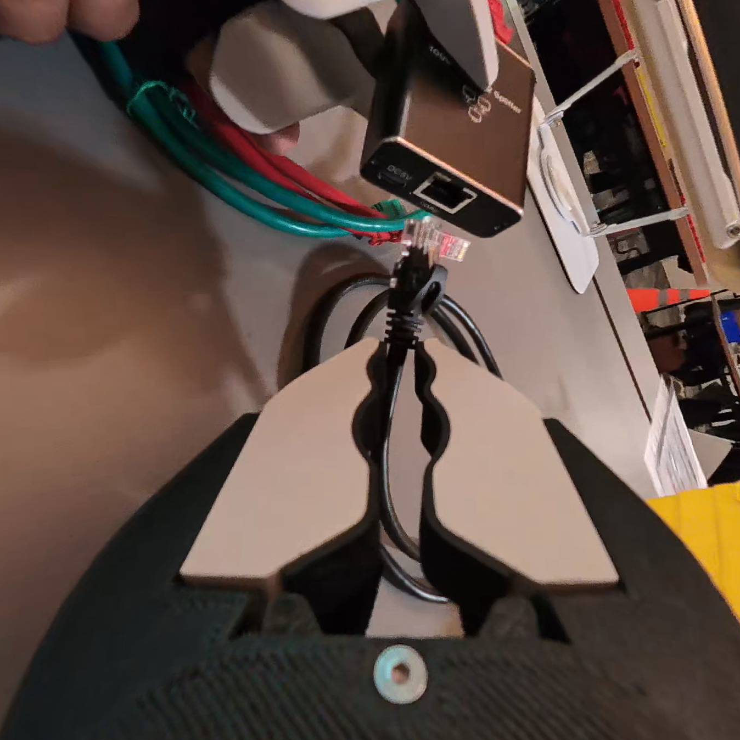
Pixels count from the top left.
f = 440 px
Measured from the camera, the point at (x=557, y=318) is 0.40 meters away.
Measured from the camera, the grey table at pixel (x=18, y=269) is 0.12 meters away.
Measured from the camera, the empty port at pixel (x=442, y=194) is 0.13 meters away.
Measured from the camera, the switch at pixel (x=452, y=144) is 0.13 meters away.
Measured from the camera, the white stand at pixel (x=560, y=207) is 0.47 meters away.
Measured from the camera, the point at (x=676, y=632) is 0.06 meters away.
